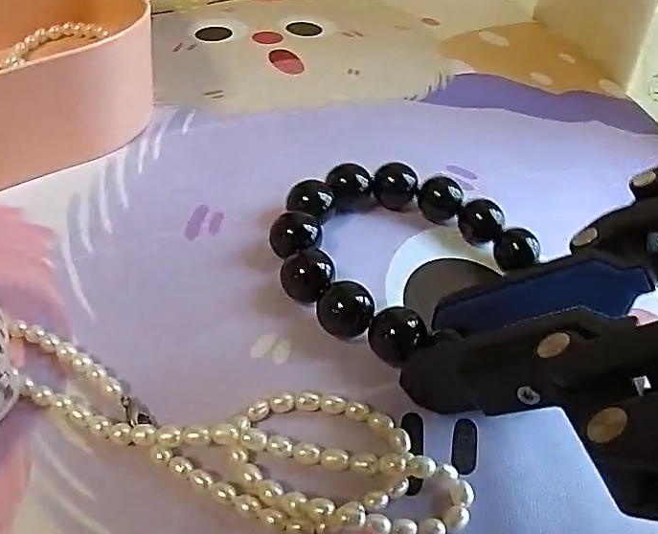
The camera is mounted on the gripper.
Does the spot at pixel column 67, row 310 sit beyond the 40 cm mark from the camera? no
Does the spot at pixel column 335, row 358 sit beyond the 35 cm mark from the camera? no
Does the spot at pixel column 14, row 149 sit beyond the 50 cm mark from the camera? no
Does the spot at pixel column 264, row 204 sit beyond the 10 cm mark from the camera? yes
